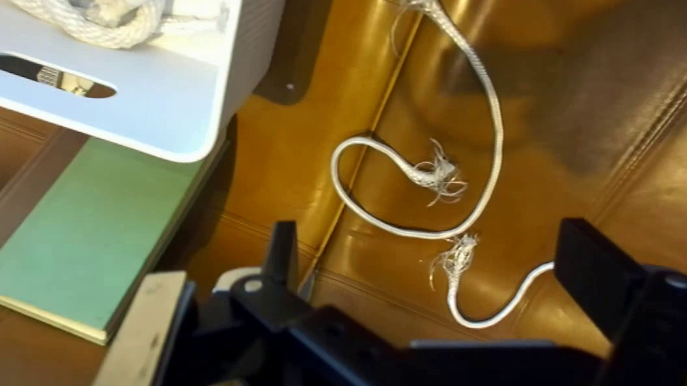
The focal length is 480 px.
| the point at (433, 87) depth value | 41 cm |
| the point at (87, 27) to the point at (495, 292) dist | 45 cm |
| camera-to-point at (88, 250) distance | 38 cm |
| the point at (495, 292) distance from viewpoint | 48 cm |
